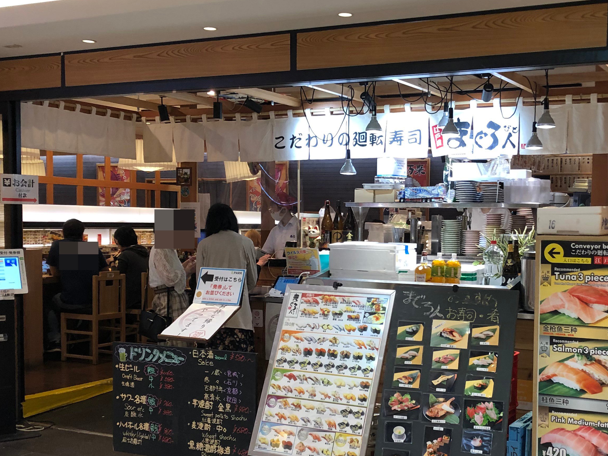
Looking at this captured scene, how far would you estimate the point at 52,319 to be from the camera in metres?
9.43

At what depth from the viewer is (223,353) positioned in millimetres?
4794

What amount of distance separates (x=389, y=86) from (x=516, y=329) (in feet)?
14.3

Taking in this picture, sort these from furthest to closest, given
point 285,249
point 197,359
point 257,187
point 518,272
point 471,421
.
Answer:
point 257,187 > point 285,249 > point 518,272 > point 197,359 > point 471,421

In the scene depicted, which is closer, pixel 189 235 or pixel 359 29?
pixel 359 29

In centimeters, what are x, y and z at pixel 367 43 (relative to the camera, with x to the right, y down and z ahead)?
(41, -118, 501)

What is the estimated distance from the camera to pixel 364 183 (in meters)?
12.7

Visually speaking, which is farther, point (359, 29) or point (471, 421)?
point (359, 29)

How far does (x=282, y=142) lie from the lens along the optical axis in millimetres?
7688

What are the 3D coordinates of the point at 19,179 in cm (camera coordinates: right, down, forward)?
(-232, -38, 668)

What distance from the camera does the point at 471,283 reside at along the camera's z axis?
5.92m

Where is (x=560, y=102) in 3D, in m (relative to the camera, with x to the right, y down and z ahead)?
(2.38, -1.17, 6.99)

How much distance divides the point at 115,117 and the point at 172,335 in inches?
154

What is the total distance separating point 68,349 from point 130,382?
4.69 meters

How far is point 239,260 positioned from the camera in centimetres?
625

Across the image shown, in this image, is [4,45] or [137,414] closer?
[137,414]

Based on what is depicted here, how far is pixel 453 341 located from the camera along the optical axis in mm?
4091

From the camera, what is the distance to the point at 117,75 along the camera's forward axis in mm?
6085

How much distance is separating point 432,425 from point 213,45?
316cm

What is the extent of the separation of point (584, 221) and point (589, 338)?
664mm

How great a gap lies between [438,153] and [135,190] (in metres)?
7.98

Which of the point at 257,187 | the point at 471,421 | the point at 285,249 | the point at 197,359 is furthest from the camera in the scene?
the point at 257,187

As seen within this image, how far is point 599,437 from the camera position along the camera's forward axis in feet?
12.8
